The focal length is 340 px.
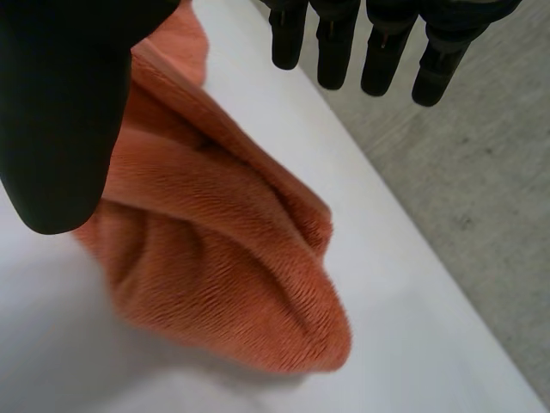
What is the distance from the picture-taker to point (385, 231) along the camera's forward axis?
49.6 cm

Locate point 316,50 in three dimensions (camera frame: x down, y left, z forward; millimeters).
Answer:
(-329, -96, 724)

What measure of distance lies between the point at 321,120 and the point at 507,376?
0.491 metres

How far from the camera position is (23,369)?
5.46 inches

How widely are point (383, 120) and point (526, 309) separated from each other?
39.4 cm

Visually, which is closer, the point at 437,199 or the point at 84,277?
the point at 84,277

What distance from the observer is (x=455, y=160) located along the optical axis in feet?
1.887

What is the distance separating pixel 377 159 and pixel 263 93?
0.282m

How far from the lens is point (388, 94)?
0.640 m

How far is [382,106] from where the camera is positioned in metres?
0.648

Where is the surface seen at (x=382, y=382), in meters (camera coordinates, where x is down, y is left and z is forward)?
(0.150, -0.093, 0.281)

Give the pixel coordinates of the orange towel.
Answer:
(223,274)

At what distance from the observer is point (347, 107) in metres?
0.691

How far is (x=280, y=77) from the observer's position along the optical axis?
0.605m

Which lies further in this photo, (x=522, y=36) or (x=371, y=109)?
(x=371, y=109)

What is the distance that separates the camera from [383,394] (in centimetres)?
27.3

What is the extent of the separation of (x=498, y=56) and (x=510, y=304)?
39.5cm

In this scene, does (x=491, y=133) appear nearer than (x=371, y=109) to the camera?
Yes
